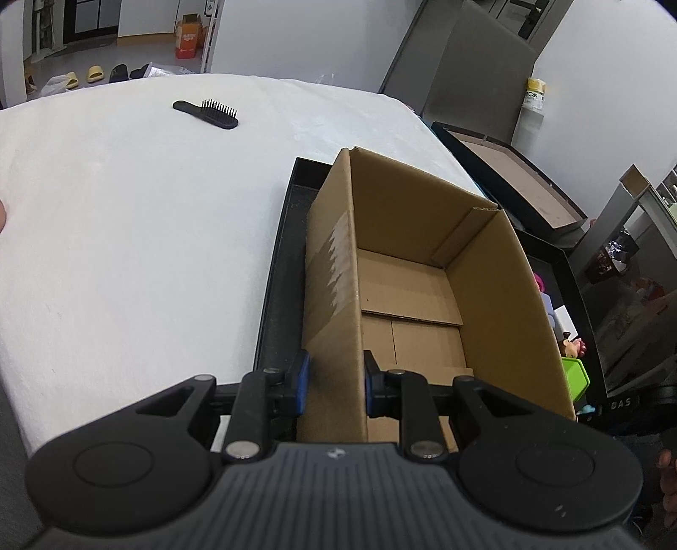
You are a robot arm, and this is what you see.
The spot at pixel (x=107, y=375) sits 6.7 inches from the camera.
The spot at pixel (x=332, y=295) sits 6.6 inches from the camera.
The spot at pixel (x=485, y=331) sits 9.5 inches from the camera.
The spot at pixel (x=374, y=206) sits 9.8 inches from the camera.
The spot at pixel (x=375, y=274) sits 10.6 inches from the camera.
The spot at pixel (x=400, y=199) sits 9.6 inches from the camera.
